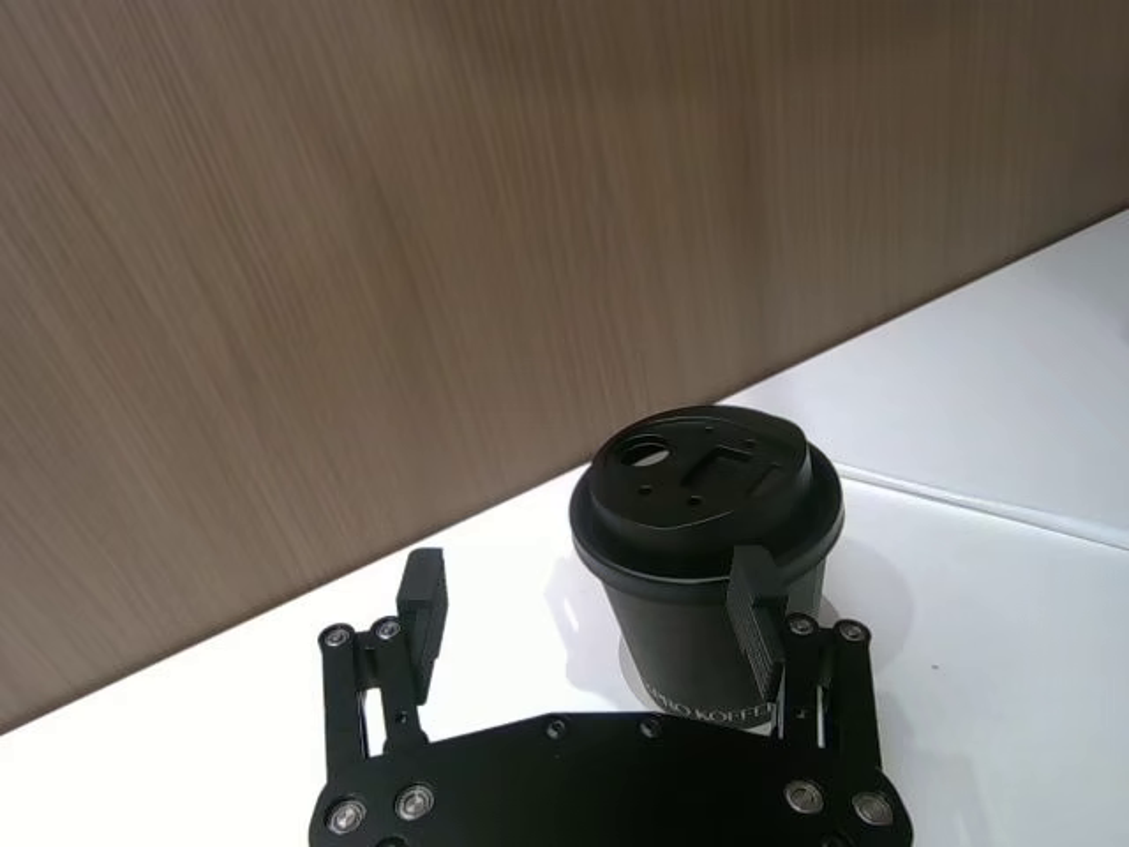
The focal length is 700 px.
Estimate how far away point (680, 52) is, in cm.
37.1
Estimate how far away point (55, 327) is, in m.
0.276
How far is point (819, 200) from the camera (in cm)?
45.5
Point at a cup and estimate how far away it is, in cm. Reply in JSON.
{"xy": [692, 609], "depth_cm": 19.5}
